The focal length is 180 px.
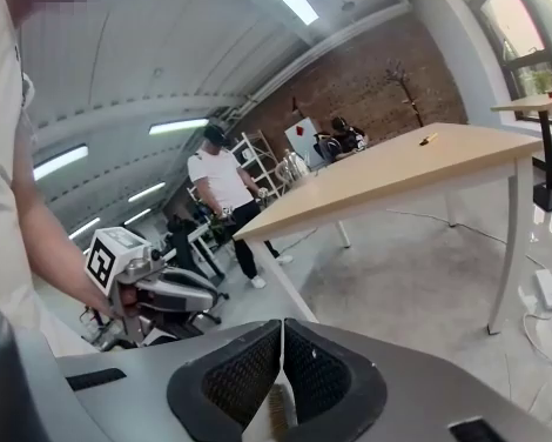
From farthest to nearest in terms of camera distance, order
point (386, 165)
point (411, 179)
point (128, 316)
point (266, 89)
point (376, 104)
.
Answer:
point (266, 89), point (376, 104), point (386, 165), point (411, 179), point (128, 316)

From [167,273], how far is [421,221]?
1.647m

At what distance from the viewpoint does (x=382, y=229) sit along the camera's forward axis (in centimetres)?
141.4

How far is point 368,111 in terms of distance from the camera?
255.0cm

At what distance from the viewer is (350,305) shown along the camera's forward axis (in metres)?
0.926

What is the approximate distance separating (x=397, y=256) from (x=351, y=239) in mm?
534

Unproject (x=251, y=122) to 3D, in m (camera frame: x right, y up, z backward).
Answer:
(-0.517, 2.114, -3.602)

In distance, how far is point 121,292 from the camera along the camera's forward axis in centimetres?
17.3

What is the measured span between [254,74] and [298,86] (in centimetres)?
83.5

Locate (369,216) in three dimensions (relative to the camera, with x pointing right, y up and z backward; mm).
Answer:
(979, 54, -1746)

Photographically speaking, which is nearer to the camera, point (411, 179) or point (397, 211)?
point (411, 179)

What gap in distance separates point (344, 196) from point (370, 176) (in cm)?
13.1

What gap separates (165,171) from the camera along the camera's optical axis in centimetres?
443.6

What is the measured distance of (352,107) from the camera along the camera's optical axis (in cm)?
264.3

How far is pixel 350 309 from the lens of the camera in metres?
0.895

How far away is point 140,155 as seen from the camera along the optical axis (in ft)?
10.023

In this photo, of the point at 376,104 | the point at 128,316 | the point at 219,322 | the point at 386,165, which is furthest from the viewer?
the point at 376,104

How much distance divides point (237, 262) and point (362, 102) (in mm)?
3303

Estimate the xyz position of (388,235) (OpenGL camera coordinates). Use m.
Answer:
(0.905, -0.107, -1.293)

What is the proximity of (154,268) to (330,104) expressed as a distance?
3526 millimetres

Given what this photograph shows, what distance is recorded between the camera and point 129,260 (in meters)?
0.186

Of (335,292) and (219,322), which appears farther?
(219,322)

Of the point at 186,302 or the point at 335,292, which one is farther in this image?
the point at 335,292
